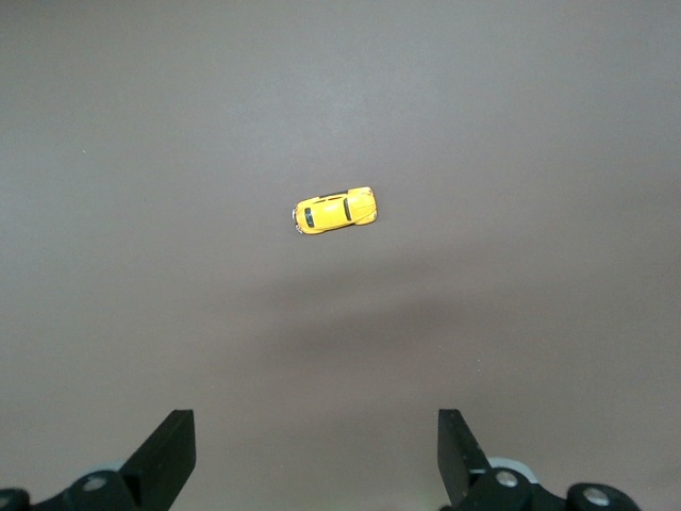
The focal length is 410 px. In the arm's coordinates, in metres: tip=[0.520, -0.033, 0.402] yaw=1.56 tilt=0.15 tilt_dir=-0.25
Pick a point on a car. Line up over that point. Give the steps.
Car: at (334, 211)
Going straight down, the gripper lands at: (346, 236)
Error right in the image ≈ -0.014 m
Error up in the image ≈ 0.038 m
Image right, in the arm's axes = (cos(yaw), sin(yaw)) = (cos(1.56), sin(1.56)) = (0.011, 1.000)
Image up, in the arm's axes = (-sin(yaw), cos(yaw)) = (-1.000, 0.011)
Move = error right × image right + error up × image up = -0.014 × (0.011, 1.000) + 0.038 × (-1.000, 0.011) = (-0.038, -0.014) m
Goal = tip + move = (0.520, -0.033) + (-0.038, -0.014) = (0.482, -0.047) m
Length of the move = √((-0.038)² + (-0.014)²) = 0.040 m
Lined up before the move (within 0.02 m)? 0.040 ≥ 0.02, so no
